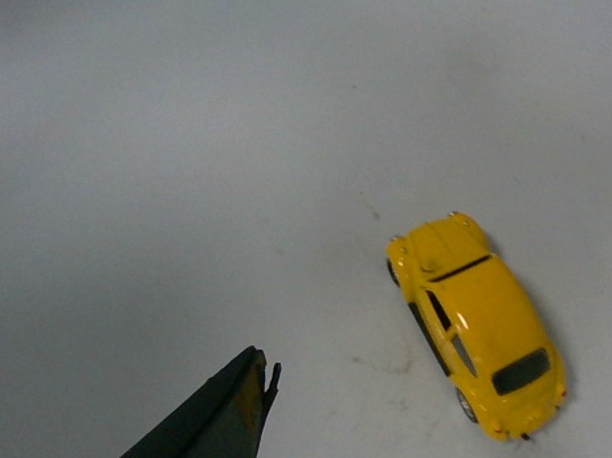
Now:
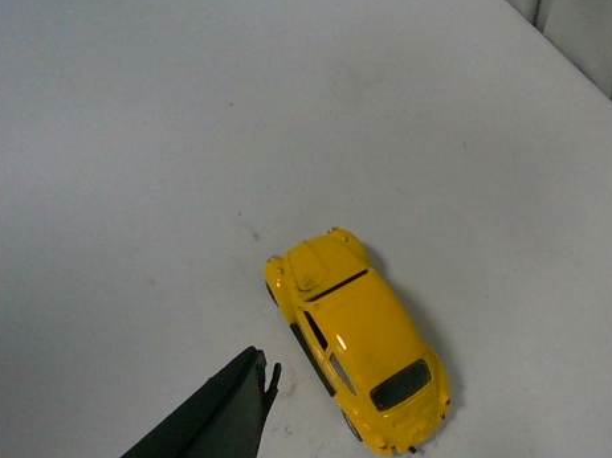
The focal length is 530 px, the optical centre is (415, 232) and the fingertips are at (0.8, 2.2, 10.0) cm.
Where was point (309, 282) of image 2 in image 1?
[432, 263]
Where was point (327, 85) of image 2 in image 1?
[446, 71]
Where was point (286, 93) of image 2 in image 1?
[406, 78]
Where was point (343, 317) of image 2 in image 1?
[467, 300]
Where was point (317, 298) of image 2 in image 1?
[441, 279]
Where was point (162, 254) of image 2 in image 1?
[289, 227]
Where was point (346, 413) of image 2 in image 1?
[463, 394]
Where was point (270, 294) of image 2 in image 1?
[390, 272]
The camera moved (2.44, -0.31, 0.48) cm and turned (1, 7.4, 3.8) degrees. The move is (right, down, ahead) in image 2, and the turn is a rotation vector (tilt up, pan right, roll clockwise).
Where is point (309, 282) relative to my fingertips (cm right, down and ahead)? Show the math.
In image 1: (432, 263)
Lens distortion: small
Corrected for the turn = (432, 263) rotated by (-1, -7.4, -3.8) degrees = (366, 274)
Parallax in x = 366 - 309 = 57 px
Pixels from centre = 366 - 415 = -49 px
Depth = (focal length * move right - pixels from centre * move ahead) / parallax = (530 * 2.44 - (-49) * 0.48) / 57 = (1293.2 - (-23.52)) / 57 = 1316.72 / 57 = 23.1 cm
Right of the camera = (x - centre x) * depth / focal length = (309 - 415) * 23.1 / 530 = -4.6 cm
Down from the camera = (y - centre y) * depth / focal length = (282 - 232) * 23.1 / 530 = 2.2 cm
From the fingertips = (right, down, depth) - fingertips = (-4.6, 2.2, 23.1) - (0.8, 2.2, 10.0) = (-5.4, 0.0, 13.1) cm
If I closed now, would that point be between the fingertips? no
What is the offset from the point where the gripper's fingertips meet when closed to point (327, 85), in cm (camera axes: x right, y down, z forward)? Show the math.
In image 1: (446, 71)
Lens distortion: small
Corrected for the turn = (446, 71) rotated by (-1, -7.4, -3.8) degrees = (367, 81)
Parallax in x = 367 - 327 = 40 px
Pixels from centre = 367 - 415 = -48 px
Depth = (focal length * move right - pixels from centre * move ahead) / parallax = (530 * 2.44 - (-48) * 0.48) / 40 = (1293.2 - (-23.04)) / 40 = 1316.24 / 40 = 32.9 cm
Right of the camera = (x - centre x) * depth / focal length = (327 - 415) * 32.9 / 530 = -5.5 cm
Down from the camera = (y - centre y) * depth / focal length = (85 - 232) * 32.9 / 530 = -9.1 cm
From the fingertips = (right, down, depth) - fingertips = (-5.5, -9.1, 32.9) - (0.8, 2.2, 10.0) = (-6.3, -11.3, 22.9) cm
If I closed now, would that point be between the fingertips? no
